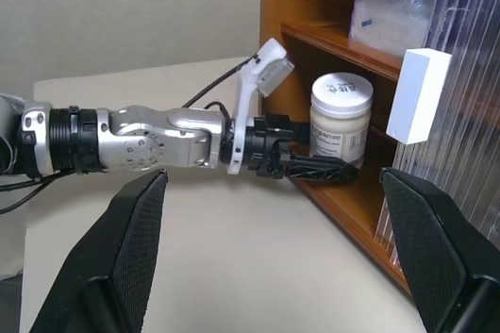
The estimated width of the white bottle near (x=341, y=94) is 5 cm.
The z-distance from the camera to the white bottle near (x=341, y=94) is 34 cm.
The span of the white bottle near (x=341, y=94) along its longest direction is 8 cm.
